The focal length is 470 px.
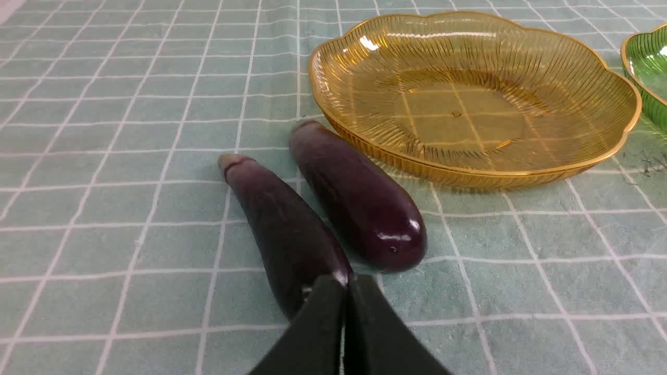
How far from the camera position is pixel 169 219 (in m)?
0.300

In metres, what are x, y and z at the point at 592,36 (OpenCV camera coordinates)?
(0.274, -0.169, 0.507)

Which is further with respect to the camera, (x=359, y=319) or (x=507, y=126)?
(x=507, y=126)

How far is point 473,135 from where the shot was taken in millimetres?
372

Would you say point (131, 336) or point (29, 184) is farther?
point (29, 184)

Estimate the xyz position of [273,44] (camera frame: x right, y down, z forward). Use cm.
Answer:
(-6.4, -15.3, 48.3)

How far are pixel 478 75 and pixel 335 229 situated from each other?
235mm

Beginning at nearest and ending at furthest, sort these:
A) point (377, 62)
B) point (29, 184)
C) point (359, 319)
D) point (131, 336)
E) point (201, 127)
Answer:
point (359, 319), point (131, 336), point (29, 184), point (201, 127), point (377, 62)

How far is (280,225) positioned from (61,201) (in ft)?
0.543

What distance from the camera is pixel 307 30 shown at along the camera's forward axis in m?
0.504

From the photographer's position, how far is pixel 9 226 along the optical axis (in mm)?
293

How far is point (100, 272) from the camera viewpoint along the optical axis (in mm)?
268

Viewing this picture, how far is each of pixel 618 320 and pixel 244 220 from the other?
8.66 inches

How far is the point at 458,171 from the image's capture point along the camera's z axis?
28.1 cm

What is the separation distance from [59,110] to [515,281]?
0.370m

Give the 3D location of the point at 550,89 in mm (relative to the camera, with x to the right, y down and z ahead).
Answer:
(185, -90, 410)

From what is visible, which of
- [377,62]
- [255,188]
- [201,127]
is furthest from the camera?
[377,62]

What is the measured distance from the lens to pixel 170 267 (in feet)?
0.890

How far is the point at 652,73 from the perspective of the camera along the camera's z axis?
1.367ft

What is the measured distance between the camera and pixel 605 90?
1.216 ft

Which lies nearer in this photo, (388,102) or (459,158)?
(459,158)

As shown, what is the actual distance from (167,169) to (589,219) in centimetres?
28.7

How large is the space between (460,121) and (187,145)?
0.218 meters
